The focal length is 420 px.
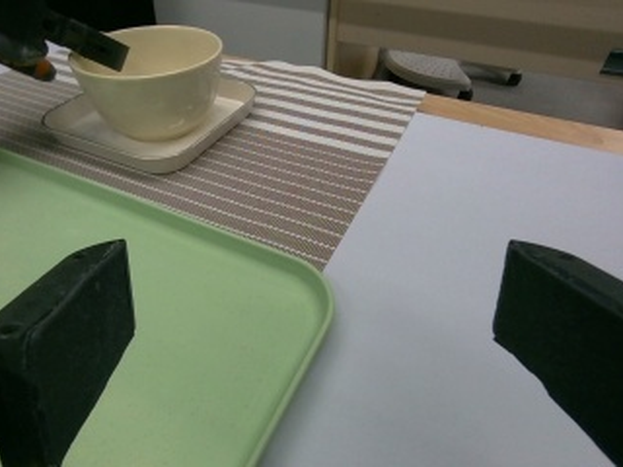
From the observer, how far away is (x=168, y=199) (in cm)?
29.5

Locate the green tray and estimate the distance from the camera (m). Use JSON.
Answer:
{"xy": [156, 292], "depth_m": 0.230}

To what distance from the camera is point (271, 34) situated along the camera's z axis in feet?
4.88

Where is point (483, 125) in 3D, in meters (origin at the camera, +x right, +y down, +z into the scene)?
(0.160, -0.101, 0.409)

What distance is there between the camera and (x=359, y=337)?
0.722 feet

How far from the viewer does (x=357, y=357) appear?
21.1 cm

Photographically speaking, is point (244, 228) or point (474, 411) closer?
point (474, 411)

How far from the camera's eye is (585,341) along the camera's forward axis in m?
0.08

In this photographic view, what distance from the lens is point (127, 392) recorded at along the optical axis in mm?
186

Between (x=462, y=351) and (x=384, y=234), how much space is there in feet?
0.29

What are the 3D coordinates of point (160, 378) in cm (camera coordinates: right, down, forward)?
(-7.1, 6.8, 19.3)

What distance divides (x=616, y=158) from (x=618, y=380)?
1.168 feet

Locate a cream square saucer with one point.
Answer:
(215, 111)

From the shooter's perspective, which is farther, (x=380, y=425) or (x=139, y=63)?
(x=139, y=63)

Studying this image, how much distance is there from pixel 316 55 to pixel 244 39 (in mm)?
288

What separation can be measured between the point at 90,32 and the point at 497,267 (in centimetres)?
33.6

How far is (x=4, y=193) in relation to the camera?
28.7 centimetres

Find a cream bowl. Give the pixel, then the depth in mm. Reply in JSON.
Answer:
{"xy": [146, 82], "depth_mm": 289}

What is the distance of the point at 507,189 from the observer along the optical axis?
0.32 meters

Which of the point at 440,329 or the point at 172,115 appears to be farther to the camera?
the point at 172,115
